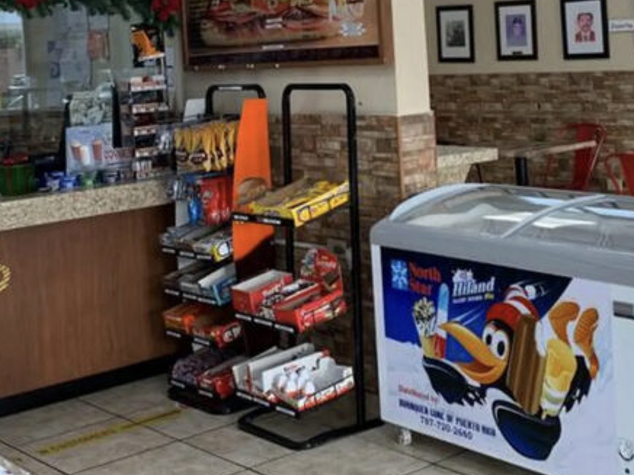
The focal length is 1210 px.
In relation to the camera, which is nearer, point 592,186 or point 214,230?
point 214,230

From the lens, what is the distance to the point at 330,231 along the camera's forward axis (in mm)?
5670

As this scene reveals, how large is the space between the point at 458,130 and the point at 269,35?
485 centimetres

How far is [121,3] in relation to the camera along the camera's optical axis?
248 inches

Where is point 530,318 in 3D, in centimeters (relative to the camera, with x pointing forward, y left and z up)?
(406, -72, -27)

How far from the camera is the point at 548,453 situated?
4.10 meters

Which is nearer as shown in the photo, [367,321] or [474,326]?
[474,326]

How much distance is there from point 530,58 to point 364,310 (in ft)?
15.5

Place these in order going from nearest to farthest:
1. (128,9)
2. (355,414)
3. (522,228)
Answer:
(522,228) → (355,414) → (128,9)

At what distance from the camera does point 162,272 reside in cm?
611

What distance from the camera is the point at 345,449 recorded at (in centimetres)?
486

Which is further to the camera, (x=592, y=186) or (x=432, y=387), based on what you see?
(x=592, y=186)

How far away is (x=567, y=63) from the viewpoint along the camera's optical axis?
370 inches

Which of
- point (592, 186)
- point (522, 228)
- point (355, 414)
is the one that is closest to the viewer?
point (522, 228)

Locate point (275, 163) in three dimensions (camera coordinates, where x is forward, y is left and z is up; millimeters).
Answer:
(5926, 203, 365)

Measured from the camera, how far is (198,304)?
5.85 m

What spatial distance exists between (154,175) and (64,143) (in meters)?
0.46

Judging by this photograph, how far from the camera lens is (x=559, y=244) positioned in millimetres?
3945

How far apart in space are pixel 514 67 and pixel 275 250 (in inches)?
180

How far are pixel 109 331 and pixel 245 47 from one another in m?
1.55

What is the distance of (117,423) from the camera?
17.8ft

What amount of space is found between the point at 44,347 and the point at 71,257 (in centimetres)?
44

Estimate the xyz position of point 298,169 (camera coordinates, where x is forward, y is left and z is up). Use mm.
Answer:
(5865, 88, 333)
